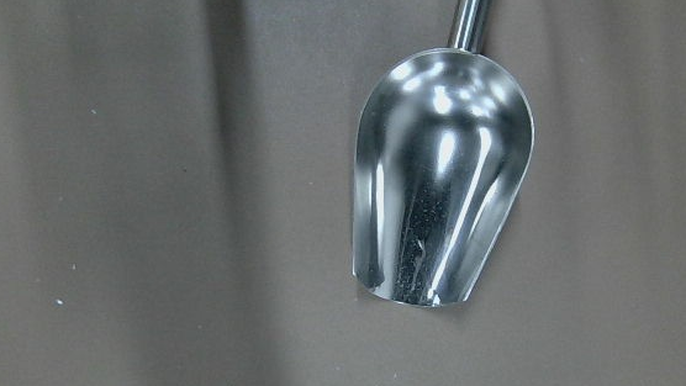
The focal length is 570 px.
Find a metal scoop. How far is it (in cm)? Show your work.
Location: (438, 210)
Edges: (358, 130), (532, 149)
Apparent size = √((532 − 358)² + (149 − 130)²) = 175 px
True size ≈ 9.9 cm
Distance from the camera = focal length × true size / apparent size = 570 × 9.9 / 175 = 32.2 cm
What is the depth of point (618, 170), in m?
0.355
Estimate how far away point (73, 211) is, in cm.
35.0
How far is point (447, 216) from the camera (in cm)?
33.2
